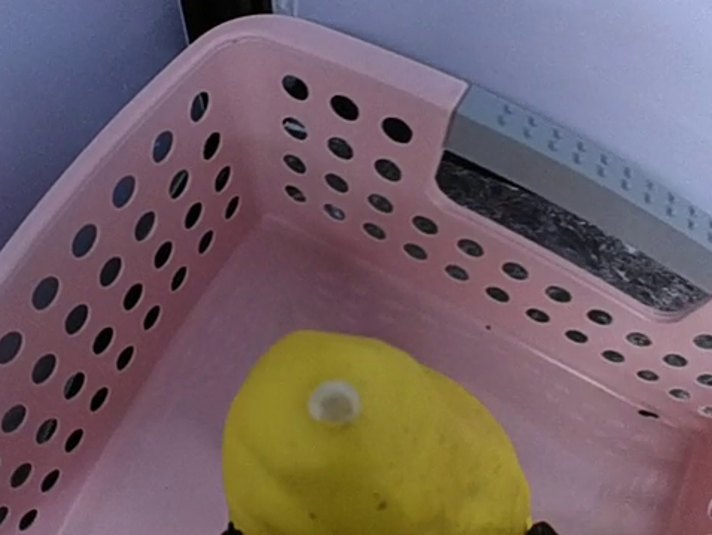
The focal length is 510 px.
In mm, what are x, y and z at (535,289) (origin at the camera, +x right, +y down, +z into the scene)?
(53, 6, 145)

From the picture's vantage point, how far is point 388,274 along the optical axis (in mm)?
177

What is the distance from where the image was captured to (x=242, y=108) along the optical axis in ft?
0.447

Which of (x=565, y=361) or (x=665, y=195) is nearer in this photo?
(x=665, y=195)

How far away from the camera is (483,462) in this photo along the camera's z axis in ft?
0.263

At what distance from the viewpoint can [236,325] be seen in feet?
0.550

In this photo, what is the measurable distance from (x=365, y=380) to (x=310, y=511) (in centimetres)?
2.1

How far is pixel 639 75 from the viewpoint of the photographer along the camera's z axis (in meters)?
0.169

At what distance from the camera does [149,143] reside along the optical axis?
0.113 metres

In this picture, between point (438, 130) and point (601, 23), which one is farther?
point (601, 23)

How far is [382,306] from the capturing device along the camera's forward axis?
17.4 centimetres

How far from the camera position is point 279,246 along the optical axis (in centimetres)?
18.1

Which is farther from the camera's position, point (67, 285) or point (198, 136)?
point (198, 136)

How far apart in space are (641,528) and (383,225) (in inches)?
5.47

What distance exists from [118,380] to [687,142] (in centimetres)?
23.6

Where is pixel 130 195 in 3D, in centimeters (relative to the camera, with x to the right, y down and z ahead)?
(-5.5, -1.7, 11.5)

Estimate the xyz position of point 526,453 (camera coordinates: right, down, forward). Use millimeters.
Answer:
(56, 61, 153)

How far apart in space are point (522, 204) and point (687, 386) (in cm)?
8.6

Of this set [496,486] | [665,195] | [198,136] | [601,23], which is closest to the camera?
[496,486]

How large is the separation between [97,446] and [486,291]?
134 mm

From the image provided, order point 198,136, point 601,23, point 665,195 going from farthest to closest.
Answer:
point 601,23
point 198,136
point 665,195

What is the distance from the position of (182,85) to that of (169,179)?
0.025 metres

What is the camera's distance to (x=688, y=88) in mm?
163
